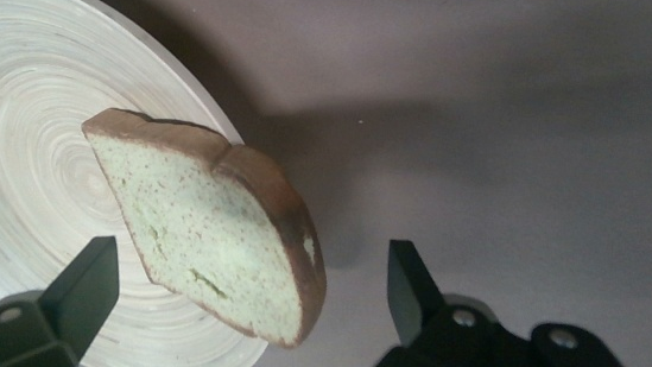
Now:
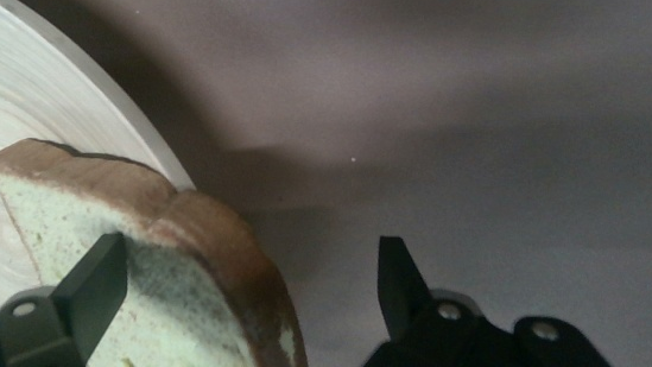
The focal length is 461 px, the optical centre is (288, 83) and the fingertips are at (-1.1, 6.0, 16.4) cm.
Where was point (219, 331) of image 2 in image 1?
[262, 238]
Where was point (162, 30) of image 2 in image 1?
[213, 24]
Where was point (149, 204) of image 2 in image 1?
[212, 154]
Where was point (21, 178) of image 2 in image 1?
[113, 138]
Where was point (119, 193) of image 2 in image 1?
[190, 146]
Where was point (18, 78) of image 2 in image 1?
[107, 63]
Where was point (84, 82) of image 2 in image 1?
[162, 66]
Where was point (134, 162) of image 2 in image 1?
[198, 125]
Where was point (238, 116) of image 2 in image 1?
[272, 90]
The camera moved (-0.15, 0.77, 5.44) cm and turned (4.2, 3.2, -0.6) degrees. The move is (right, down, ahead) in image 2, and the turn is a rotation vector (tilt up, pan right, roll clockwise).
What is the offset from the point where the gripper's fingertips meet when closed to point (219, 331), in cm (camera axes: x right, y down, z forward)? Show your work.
Same point in image 1: (262, 238)
Lens distortion: small
Corrected for the turn = (262, 238) rotated by (-4.2, -3.2, 0.6) degrees = (233, 277)
Parallax in y = 277 − 331 = -54 px
Pixels from centre = 277 − 83 = 194 px
Depth = (focal length × move down − pixels from centre × move ahead) ÷ parallax = (461 × 0.77 − 194 × 5.44) ÷ (-54) = (354.97 − 1055.36) ÷ (-54) = -700.39 ÷ (-54) = 13.0 cm
Right of the camera = (x − centre x) × depth ÷ focal length = (219 − 288) × 13.0 ÷ 461 = -1.9 cm
Down from the camera = (y − centre y) × depth ÷ focal length = (331 − 83) × 13.0 ÷ 461 = 7.0 cm
Offset = (right, down, depth) − fingertips = (-1.9, 7.0, 13.0) − (-1.1, 6.0, 16.4) = (-0.8, 1.0, -3.4) cm
Between the fingers? maybe
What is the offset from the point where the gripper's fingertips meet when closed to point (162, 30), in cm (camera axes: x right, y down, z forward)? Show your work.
Same point in image 1: (213, 24)
Lens distortion: small
Corrected for the turn = (213, 24) rotated by (-4.2, -3.2, 0.6) degrees = (187, 57)
Parallax in y = 57 − 30 = 27 px
Pixels from centre = 57 − 83 = -26 px
Depth = (focal length × move down − pixels from centre × move ahead) ÷ parallax = (461 × 0.77 − (-26) × 5.44) ÷ 27 = (354.97 − (-141.44)) ÷ 27 = 496.41 ÷ 27 = 18.4 cm
Right of the camera = (x − centre x) × depth ÷ focal length = (162 − 288) × 18.4 ÷ 461 = -5.0 cm
Down from the camera = (y − centre y) × depth ÷ focal length = (30 − 83) × 18.4 ÷ 461 = -2.1 cm
Offset = (right, down, depth) − fingertips = (-5.0, -2.1, 18.4) − (-1.1, 6.0, 16.4) = (-3.9, -8.1, 2.0) cm
Between the fingers? no
